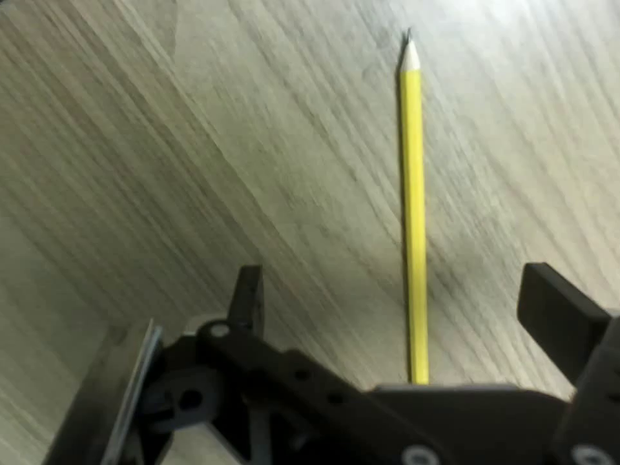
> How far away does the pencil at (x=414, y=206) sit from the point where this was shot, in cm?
Its depth is about 19.5 cm.
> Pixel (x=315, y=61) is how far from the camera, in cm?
Depth: 17.9 cm.
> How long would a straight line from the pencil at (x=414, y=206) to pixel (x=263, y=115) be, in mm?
roughly 71 mm
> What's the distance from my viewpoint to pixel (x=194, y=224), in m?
I'd say 0.200 m.
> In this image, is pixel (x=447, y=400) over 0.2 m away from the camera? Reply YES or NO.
NO
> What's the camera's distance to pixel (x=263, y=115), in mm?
185 mm or so.
